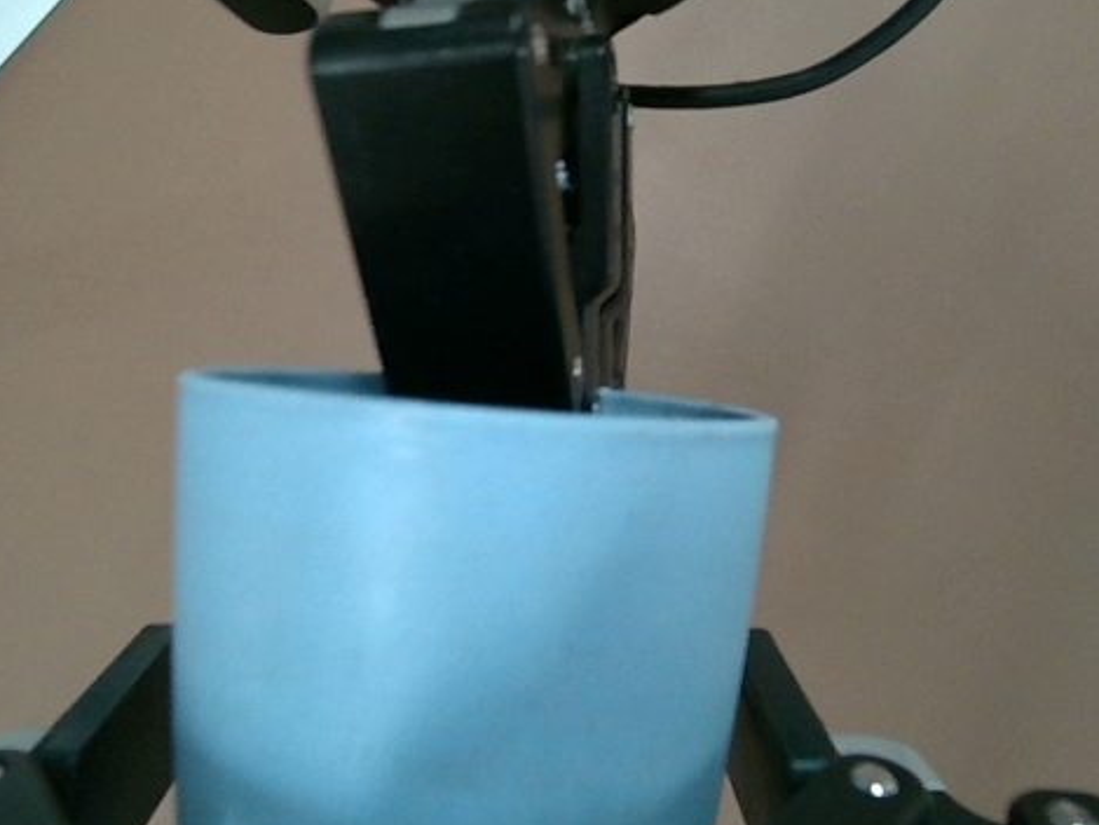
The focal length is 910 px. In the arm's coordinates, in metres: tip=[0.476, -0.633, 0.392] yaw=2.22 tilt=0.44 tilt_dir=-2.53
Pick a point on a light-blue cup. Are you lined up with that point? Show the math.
Light-blue cup: at (462, 619)
Going straight down, the gripper lands at: (456, 681)
Error right in the image: about 0.004 m
Error up in the image: about 0.007 m
Image right, in the arm's axes = (cos(yaw), sin(yaw)) = (cos(2.22), sin(2.22)) = (-0.605, 0.797)
Image up, in the arm's axes = (-sin(yaw), cos(yaw)) = (-0.797, -0.605)
Move = error right * image right + error up * image up = 0.004 * (-0.605, 0.797) + 0.007 * (-0.797, -0.605) = (-0.008, -0.001) m
New position = tip + move = (0.476, -0.633) + (-0.008, -0.001) = (0.468, -0.634) m
Length of the move = sqrt((-0.008)^2 + (-0.001)^2) = 0.008 m
Lined up (within 0.02 m)? 0.008 < 0.02, so yes
